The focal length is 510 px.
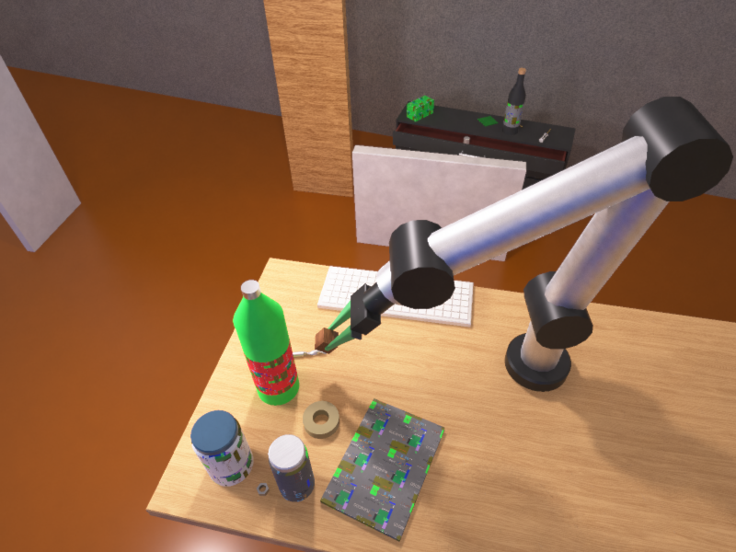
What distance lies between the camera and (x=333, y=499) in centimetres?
90.2

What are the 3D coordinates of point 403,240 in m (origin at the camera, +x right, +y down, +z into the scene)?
(0.056, -0.056, 0.815)

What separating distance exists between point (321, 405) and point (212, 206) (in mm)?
2066

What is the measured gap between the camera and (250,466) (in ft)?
3.084

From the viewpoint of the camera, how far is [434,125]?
2.511 meters

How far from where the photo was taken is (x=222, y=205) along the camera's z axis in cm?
283.1

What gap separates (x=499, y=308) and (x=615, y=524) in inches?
19.40

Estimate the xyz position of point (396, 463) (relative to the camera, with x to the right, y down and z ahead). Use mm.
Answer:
(52, 344, 943)

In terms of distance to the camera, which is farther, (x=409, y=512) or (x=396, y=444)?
(x=396, y=444)

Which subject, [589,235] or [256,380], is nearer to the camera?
[589,235]

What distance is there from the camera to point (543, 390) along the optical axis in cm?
104.1

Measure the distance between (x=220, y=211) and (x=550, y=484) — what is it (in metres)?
2.311

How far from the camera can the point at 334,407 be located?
1.016 m

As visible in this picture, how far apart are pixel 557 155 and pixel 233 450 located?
214.0cm

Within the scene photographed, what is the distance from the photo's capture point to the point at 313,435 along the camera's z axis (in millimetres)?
986

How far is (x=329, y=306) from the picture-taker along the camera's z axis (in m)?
1.204

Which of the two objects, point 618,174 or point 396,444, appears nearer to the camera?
point 618,174
